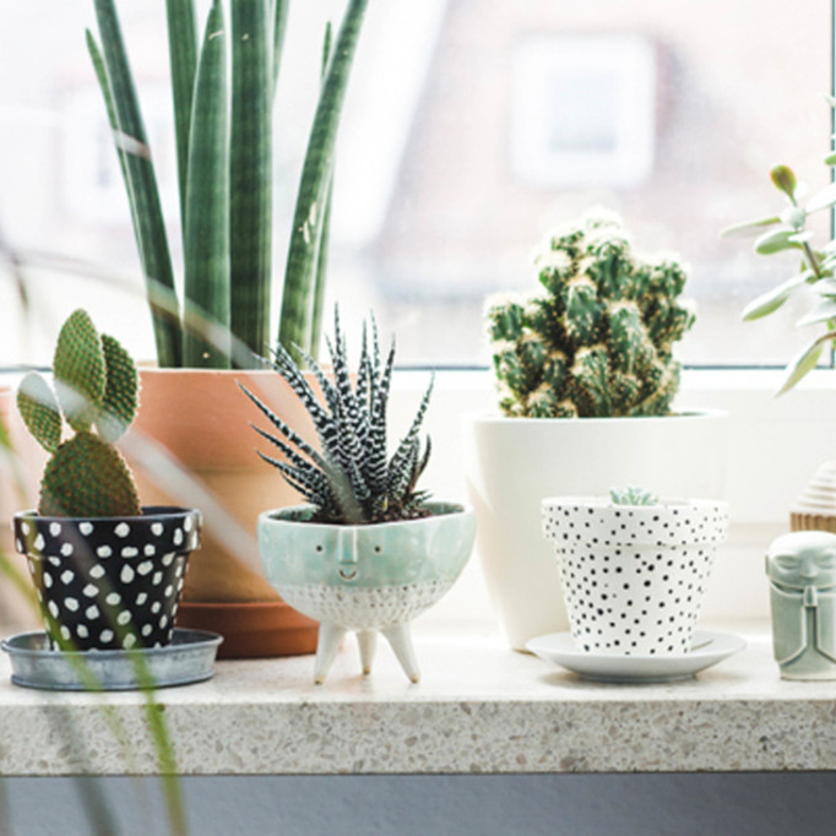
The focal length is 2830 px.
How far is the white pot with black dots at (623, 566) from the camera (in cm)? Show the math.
Opposite edges: (541, 522), (729, 522)
Real span ~ 12.5 cm
Span in pixels = 729 - 541 = 188 px
Distance from the camera = focal length * real span / span in pixels = 2830 * 12.5 / 188 = 188.2 cm
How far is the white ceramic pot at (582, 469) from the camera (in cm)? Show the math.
Opposite edges: (468, 497), (725, 497)
Real span ~ 17.9 cm
Span in pixels = 725 - 468 = 257 px
Distance from the camera = focal length * real span / span in pixels = 2830 * 17.9 / 257 = 197.1 cm
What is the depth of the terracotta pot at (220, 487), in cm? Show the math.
Opposite edges: (224, 370), (226, 659)
Real span ~ 20.2 cm
Span in pixels = sqrt((226 - 224)**2 + (659 - 370)**2) = 289 px
Distance from the camera = focal length * real span / span in pixels = 2830 * 20.2 / 289 = 197.8 cm
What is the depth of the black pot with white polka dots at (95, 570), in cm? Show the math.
Opposite edges: (14, 538), (200, 538)
Real span ~ 12.3 cm
Span in pixels = 200 - 14 = 186 px
Distance from the camera = focal length * real span / span in pixels = 2830 * 12.3 / 186 = 187.1 cm
